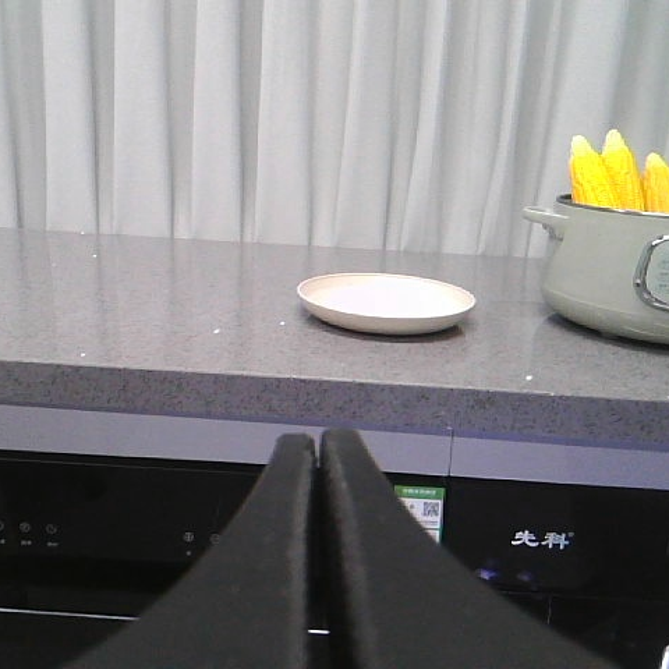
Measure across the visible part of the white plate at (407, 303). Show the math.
Actual span ≈ 18.8 cm
Opposite edges: (304, 303), (474, 303)
Span in the image = 474 - 304 = 170 px
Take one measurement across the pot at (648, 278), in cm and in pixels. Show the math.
Actual span ≈ 12.5 cm
Opposite edges: (645, 341), (652, 214)
Span in the image = sqrt((652 - 645)^2 + (341 - 214)^2) = 127 px
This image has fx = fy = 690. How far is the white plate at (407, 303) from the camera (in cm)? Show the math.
Depth = focal length * actual span / span in the image = 690 * 18.8 / 170 = 76.3 cm
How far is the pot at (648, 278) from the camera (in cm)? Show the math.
Depth = focal length * actual span / span in the image = 690 * 12.5 / 127 = 67.9 cm
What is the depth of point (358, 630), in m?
0.065
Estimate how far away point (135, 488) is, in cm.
62.4
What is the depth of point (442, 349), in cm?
67.0
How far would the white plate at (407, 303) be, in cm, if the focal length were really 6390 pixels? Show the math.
Depth = focal length * actual span / span in the image = 6390 * 18.8 / 170 = 706.7 cm
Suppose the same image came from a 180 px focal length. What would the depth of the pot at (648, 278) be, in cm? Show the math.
Depth = focal length * actual span / span in the image = 180 * 12.5 / 127 = 17.7 cm
